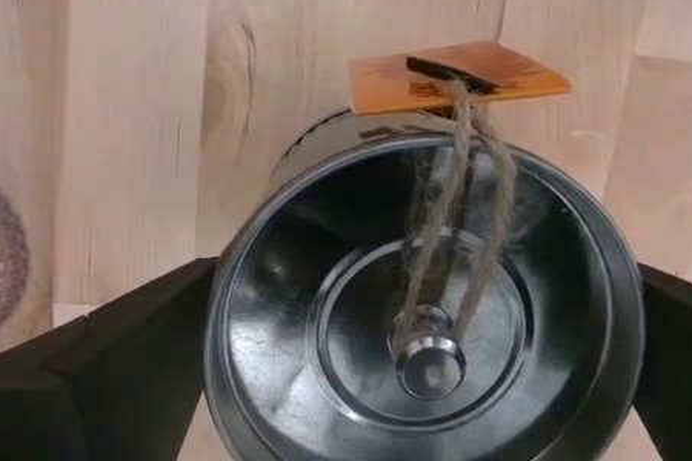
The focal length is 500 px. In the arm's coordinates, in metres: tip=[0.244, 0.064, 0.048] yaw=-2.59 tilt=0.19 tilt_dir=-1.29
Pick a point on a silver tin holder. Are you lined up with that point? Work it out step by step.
Silver tin holder: pixel (426, 320)
Spot straight below the gripper: (411, 272)
Error right in the picture ≈ -0.001 m
Error up in the picture ≈ -0.001 m
Picture right, in the arm's axes = (cos(yaw), sin(yaw)) = (cos(-2.59), sin(-2.59)) = (-0.852, -0.524)
Picture up, in the arm's axes = (-sin(yaw), cos(yaw)) = (0.524, -0.852)
Move = error right × picture right + error up × picture up = -0.001 × (-0.852, -0.524) + (-0.001) × (0.524, -0.852) = (0.000, 0.001) m
Target = tip + move = (0.244, 0.064) + (0.000, 0.001) = (0.244, 0.065) m
Distance to move = √(0.000² + 0.001²) = 0.001 m
Lined up (within 0.02 m)? 0.001 < 0.02, so yes
